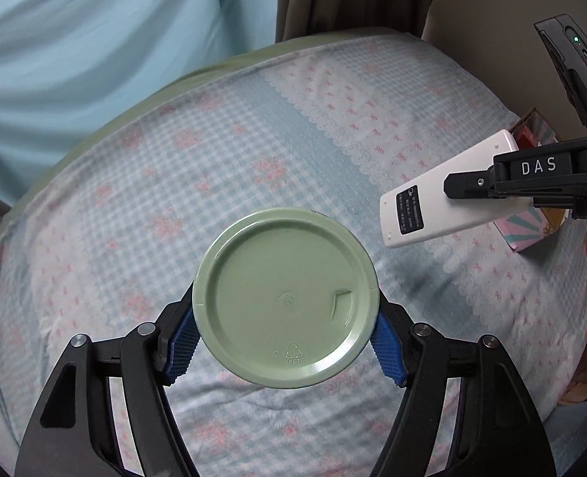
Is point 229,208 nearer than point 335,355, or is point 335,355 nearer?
point 335,355

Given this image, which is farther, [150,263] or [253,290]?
[150,263]

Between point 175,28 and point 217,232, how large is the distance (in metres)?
0.642

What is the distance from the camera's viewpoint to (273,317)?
0.286 ft

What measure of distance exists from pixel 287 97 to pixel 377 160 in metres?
0.204

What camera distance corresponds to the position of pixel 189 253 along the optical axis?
1.018ft

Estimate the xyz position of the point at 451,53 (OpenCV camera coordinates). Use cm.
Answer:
(60.7, -66.7, 61.6)

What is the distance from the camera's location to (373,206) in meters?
0.342

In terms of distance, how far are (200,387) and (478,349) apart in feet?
0.943

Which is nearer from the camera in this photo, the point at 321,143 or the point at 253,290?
the point at 253,290

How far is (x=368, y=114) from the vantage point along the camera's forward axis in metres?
0.402

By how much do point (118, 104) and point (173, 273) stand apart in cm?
63.1

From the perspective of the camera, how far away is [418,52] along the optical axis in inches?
19.88

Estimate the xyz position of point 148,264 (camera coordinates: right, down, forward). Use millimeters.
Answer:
(-195, 39, 302)

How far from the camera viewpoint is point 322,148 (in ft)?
1.225

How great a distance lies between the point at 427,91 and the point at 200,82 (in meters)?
0.496

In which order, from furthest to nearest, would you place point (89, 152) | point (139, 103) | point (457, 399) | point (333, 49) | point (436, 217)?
1. point (333, 49)
2. point (139, 103)
3. point (89, 152)
4. point (457, 399)
5. point (436, 217)

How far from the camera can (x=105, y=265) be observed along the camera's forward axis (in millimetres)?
297

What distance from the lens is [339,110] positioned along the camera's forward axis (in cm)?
40.5

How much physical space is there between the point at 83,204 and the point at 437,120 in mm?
687

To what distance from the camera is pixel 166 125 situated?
0.387 meters

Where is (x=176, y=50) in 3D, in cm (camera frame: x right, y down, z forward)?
(-34.8, -54.9, 53.4)

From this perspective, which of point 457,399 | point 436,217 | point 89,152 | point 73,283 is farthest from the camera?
point 89,152
